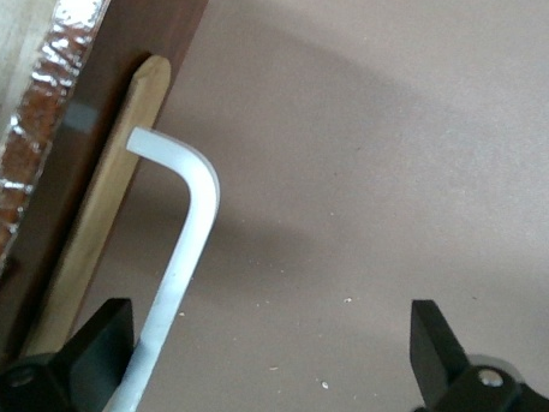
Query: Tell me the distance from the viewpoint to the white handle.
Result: About 13 centimetres.
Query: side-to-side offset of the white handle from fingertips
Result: 3 centimetres to the left.
